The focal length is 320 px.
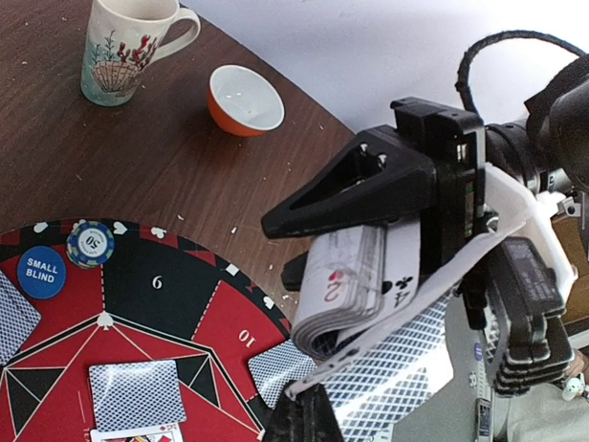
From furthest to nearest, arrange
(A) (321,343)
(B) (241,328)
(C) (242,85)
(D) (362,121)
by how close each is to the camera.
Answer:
(D) (362,121) > (C) (242,85) > (B) (241,328) > (A) (321,343)

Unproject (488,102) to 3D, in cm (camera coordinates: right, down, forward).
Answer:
(41.1, -25.6, 57.1)

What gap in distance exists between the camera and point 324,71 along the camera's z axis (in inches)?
24.38

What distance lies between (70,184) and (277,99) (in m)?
0.303

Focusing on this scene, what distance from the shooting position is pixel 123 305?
26.7cm

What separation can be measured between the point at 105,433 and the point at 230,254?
0.236m

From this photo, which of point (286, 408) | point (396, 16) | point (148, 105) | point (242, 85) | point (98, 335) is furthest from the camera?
point (396, 16)

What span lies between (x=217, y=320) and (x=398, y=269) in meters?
0.259

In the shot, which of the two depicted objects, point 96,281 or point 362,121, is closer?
point 96,281

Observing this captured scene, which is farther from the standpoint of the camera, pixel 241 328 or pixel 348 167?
pixel 241 328

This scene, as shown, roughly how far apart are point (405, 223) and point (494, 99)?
632 millimetres

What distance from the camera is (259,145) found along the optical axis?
1.539ft

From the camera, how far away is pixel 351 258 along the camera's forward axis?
0.112 meters

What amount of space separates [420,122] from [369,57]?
0.537 meters

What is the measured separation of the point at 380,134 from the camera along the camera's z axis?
0.153 meters

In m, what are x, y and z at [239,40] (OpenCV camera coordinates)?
(-0.116, -0.379, 0.599)

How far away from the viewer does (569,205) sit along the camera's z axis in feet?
2.183

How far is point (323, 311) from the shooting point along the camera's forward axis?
0.096 meters

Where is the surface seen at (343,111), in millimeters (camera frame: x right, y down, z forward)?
(108, -243, 681)

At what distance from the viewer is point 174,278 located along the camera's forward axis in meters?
0.311

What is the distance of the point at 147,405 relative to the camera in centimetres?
23.8

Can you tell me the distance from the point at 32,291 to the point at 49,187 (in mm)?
108

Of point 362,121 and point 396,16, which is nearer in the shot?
point 396,16
